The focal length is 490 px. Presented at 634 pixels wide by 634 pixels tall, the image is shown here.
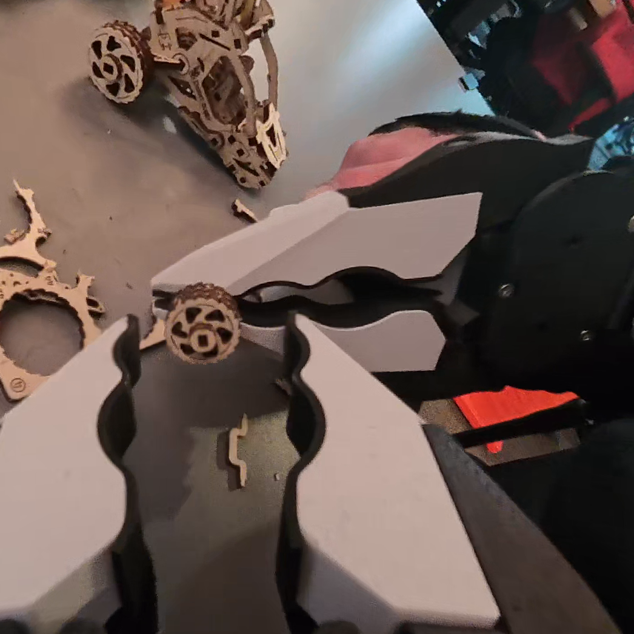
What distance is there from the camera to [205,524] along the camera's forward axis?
0.18 meters

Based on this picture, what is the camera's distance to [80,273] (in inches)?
7.04

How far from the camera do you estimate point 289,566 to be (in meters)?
0.07

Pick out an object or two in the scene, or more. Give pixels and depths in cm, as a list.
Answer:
- stepped wooden strip (236, 458): 19.8 cm
- small wooden wheel (202, 323): 13.3 cm
- punched-out wooden sheet (16, 311): 16.1 cm
- partly built wooden buggy (198, 66): 24.6 cm

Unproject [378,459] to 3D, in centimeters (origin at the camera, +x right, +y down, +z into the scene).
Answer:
(0.9, 2.5, 8.6)

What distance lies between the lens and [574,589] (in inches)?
2.73

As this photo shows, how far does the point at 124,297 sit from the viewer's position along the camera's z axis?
0.650 feet

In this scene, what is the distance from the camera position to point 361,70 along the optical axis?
48.1 centimetres

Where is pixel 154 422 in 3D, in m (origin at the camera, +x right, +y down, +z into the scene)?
(-0.067, 0.043, 0.183)

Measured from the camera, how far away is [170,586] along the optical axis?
0.16 meters

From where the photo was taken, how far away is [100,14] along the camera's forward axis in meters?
0.26
